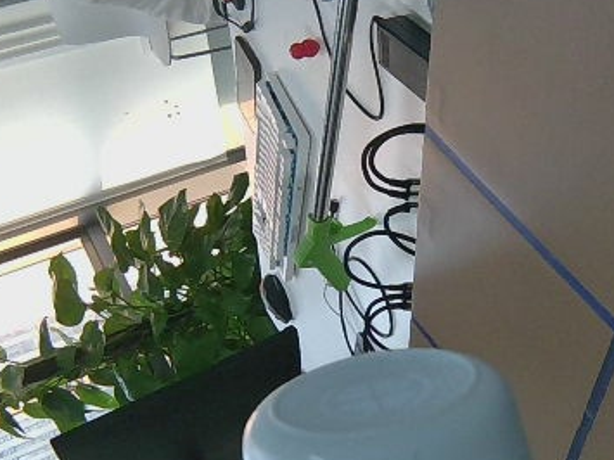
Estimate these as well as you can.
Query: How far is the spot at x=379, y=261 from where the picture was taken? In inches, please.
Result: 40.5 in
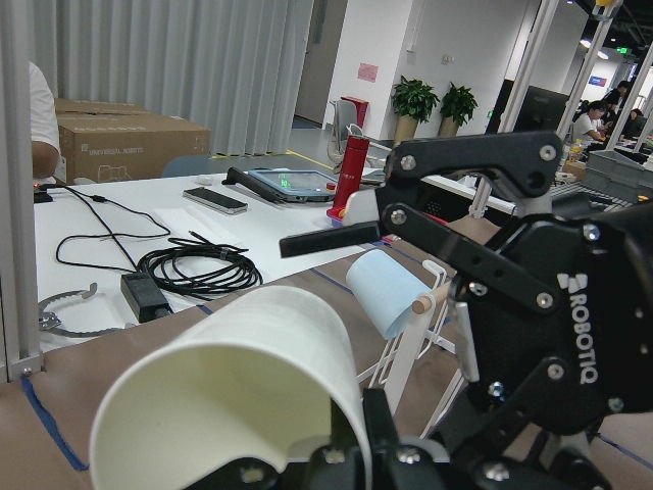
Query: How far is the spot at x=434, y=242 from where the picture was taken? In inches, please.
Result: 6.4 in
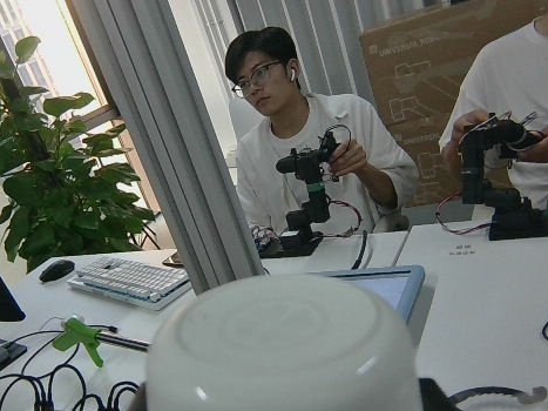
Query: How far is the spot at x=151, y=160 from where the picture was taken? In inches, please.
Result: 17.0 in
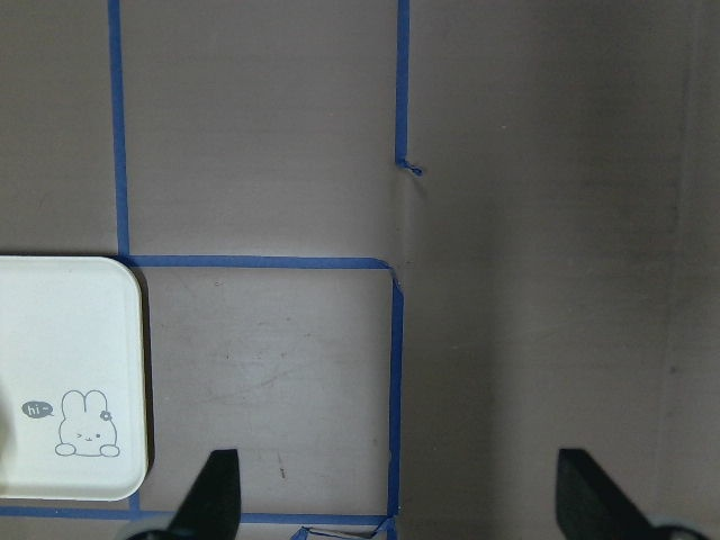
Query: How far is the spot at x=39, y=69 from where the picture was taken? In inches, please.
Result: 17.3 in
